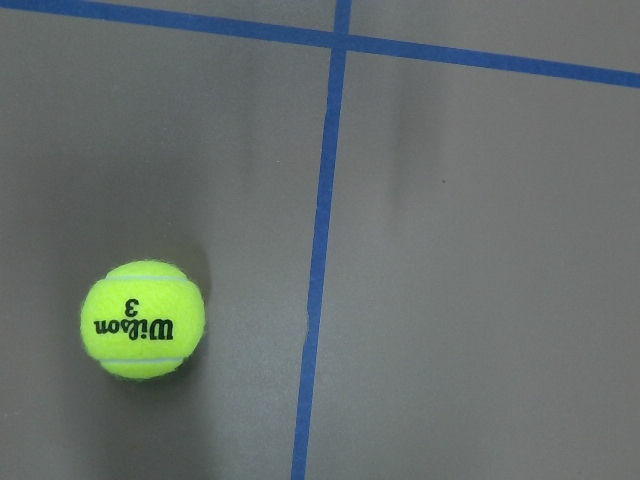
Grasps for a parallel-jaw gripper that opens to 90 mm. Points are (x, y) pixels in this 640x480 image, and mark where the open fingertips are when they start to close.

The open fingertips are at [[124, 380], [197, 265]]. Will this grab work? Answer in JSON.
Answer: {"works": true}

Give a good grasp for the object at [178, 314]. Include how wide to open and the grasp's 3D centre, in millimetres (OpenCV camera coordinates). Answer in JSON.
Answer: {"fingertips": [[87, 265], [204, 363]], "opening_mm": 90, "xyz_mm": [-103, 46, 276]}

